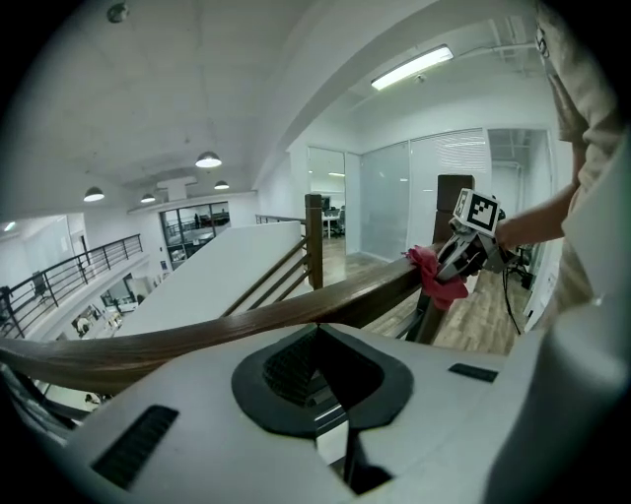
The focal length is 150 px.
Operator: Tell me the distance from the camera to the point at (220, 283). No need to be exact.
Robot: 1.5 metres.
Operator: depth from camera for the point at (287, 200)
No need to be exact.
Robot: 3.0 metres.
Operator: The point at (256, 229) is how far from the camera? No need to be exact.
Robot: 1.6 metres.
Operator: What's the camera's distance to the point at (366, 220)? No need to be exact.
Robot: 3.5 metres.
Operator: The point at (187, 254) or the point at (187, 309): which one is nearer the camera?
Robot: The point at (187, 309).
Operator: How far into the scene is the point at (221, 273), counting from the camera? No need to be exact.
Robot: 1.5 metres.
